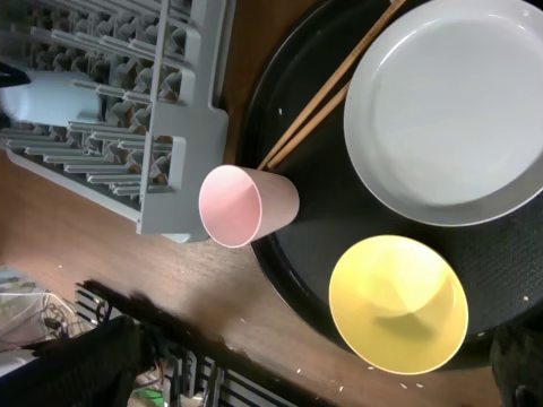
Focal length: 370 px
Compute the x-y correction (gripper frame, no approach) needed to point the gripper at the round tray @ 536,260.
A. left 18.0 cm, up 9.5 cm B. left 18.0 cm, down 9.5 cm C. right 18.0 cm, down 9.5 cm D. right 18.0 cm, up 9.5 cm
C.
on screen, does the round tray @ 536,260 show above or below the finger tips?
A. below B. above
B.
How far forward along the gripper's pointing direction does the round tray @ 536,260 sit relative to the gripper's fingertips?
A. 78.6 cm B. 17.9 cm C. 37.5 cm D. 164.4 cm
B.
